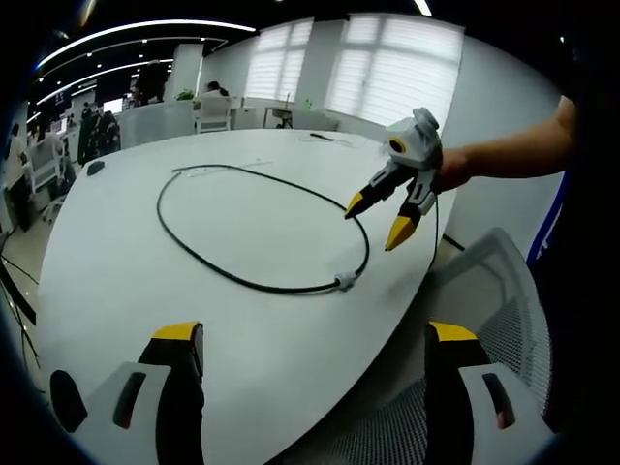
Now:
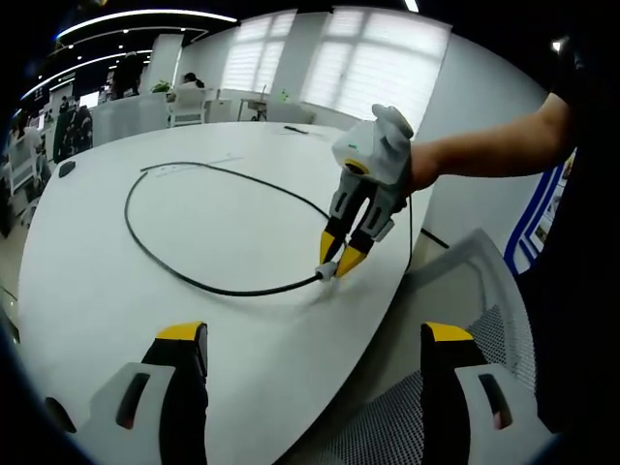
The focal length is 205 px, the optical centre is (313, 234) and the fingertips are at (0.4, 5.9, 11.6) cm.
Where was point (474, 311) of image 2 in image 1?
[493, 304]
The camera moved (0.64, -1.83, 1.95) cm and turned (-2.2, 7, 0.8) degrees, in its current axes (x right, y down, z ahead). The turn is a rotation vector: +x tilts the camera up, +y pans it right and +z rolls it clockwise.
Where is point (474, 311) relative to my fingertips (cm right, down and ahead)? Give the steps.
Same point in image 1: (493, 304)
Lens distortion: large, but it mostly cancels out here
Corrected for the turn = (493, 304) rotated by (2.2, -7, -0.8) degrees = (452, 287)
Parallax in y = 287 - 311 = -24 px
Pixels from centre = 287 - 234 = 53 px
Depth = (focal length * move down - pixels from centre * move ahead) / parallax = (205 * (-1.83) - 53 * 1.95) / (-24) = (-375.15 - 103.35) / (-24) = -478.5 / (-24) = 19.9 cm
Right of the camera ~ 21.8 cm
Down from the camera ~ 10.4 cm
Offset = (right, down, depth) - fingertips = (21.8, 10.4, 19.9) - (0.4, 5.9, 11.6) = (21.4, 4.5, 8.3) cm
Between the fingers? no
